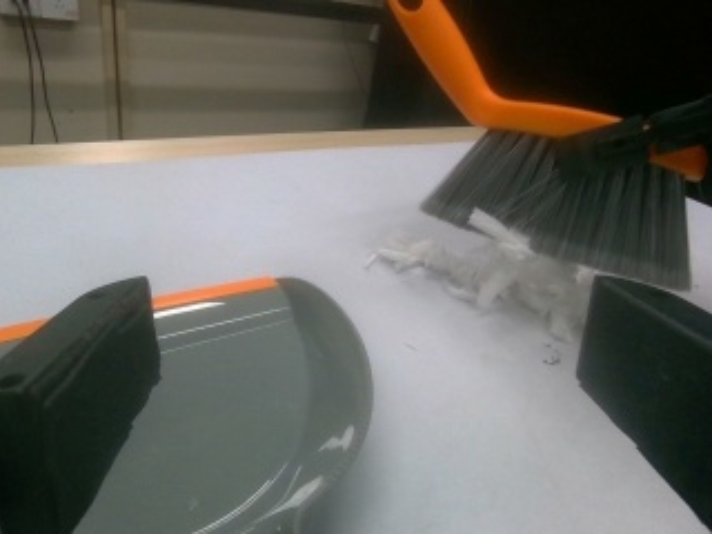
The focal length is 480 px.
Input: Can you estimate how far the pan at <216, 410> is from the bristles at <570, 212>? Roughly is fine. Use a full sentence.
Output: Measured point to point, the bristles at <570, 212> and the pan at <216, 410> are 205 mm apart.
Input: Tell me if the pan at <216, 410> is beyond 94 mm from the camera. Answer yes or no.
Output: Yes.
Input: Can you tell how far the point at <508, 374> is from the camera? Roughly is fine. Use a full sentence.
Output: Seen from the camera, the point at <508, 374> lies at a depth of 260 mm.
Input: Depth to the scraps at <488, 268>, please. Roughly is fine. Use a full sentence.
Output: Relative to the camera, the scraps at <488, 268> sits at a depth of 346 mm.
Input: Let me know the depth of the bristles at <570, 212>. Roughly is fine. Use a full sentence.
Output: The depth of the bristles at <570, 212> is 265 mm.
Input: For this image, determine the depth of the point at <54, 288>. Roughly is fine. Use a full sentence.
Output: The camera sees the point at <54, 288> at a depth of 240 mm.
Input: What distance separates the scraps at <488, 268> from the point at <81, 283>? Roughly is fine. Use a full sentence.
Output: The Euclidean distance from the scraps at <488, 268> to the point at <81, 283> measures 259 mm.
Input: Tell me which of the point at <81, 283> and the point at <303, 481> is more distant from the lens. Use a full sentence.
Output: From the camera's viewpoint, the farther of the point at <81, 283> and the point at <303, 481> is the point at <81, 283>.
